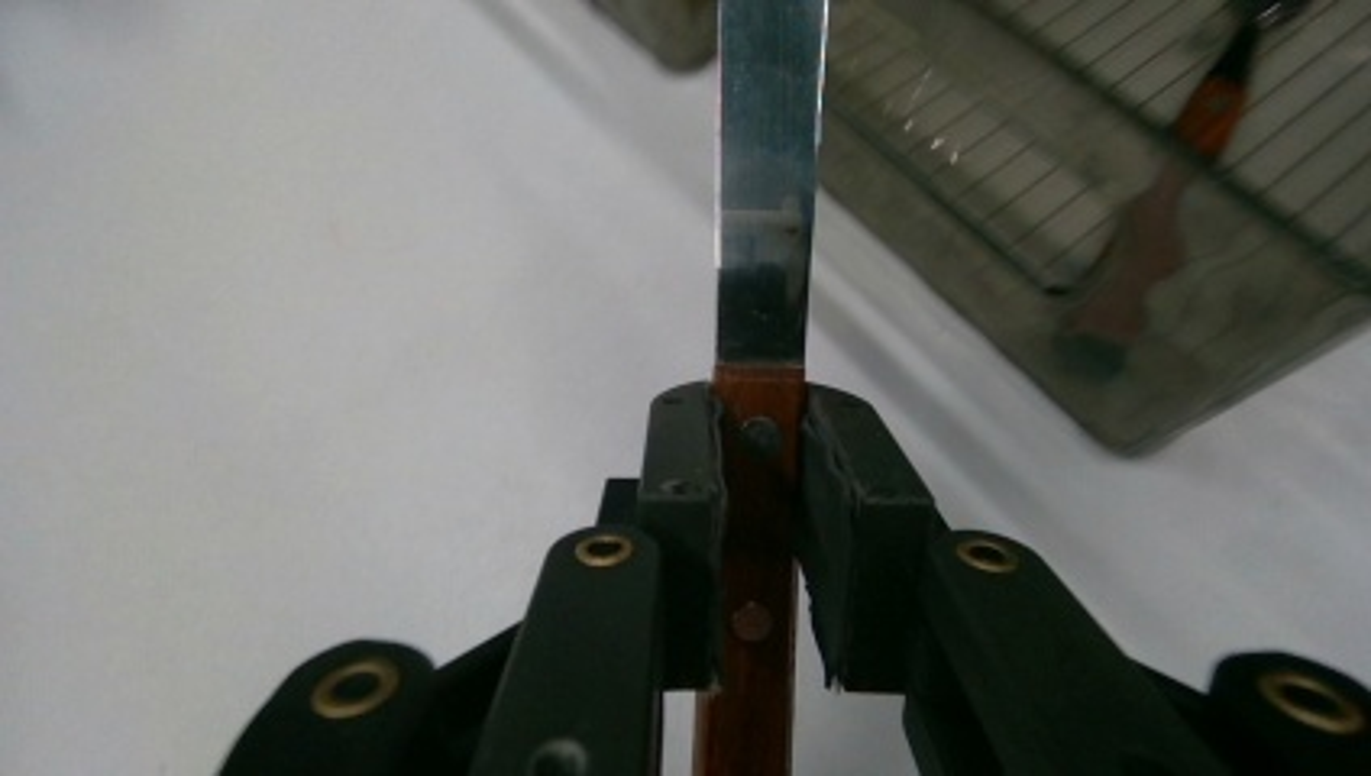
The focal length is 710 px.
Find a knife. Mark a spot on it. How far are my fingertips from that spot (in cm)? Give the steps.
Where the fingertips would meet: pixel (740, 428), depth ≈ 11.2 cm
Knife: pixel (774, 72), depth ≈ 8.6 cm
Forward = object depth − fingertip depth = 8.6 − 11.2 = -2.6 cm
Right of the fingertips ≈ 0.2 cm
Down from the fingertips ≈ -4.5 cm
Straight-line distance = √(forward² + right² + down²) = √((-2.6)² + 0.2² + (-4.5)²) = 5.2 cm
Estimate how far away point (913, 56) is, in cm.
14.1
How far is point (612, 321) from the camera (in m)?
0.190
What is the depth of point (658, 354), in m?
0.185
